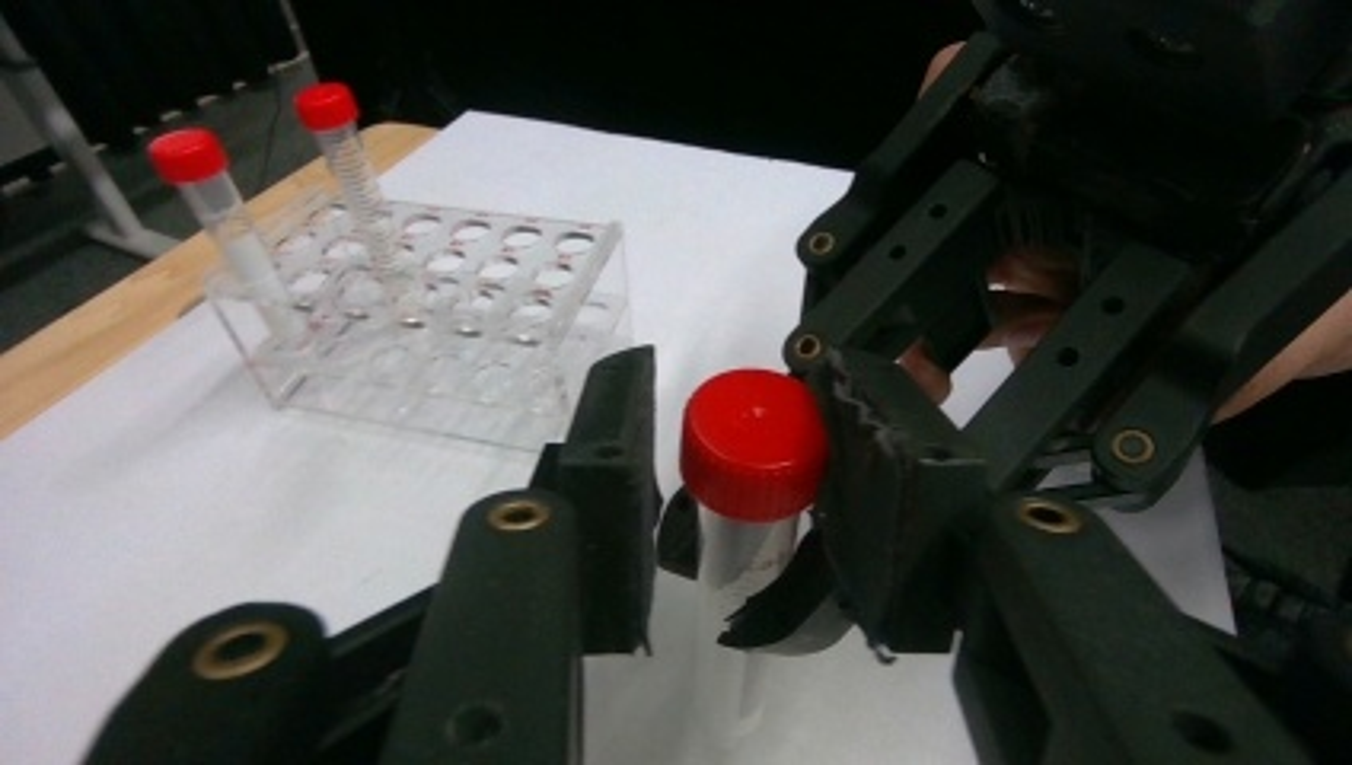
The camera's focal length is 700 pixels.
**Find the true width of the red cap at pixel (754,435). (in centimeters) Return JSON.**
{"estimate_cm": 2.0}

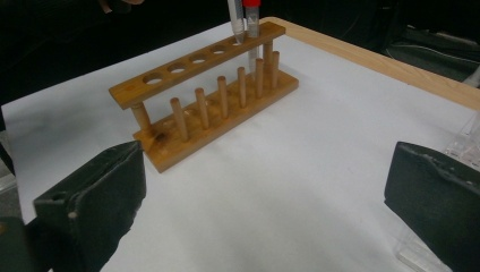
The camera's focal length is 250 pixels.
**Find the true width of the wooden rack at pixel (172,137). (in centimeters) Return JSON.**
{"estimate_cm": 10.3}

